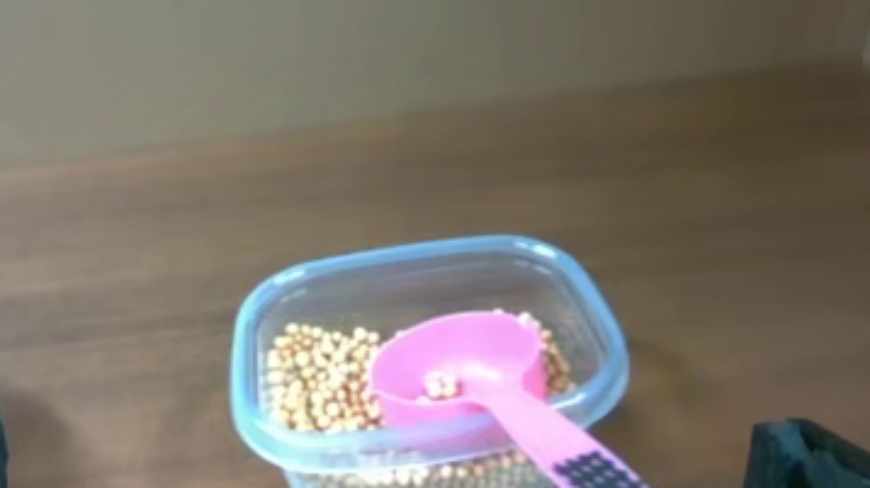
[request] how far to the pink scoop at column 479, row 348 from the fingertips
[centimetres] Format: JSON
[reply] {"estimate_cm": 26.7}
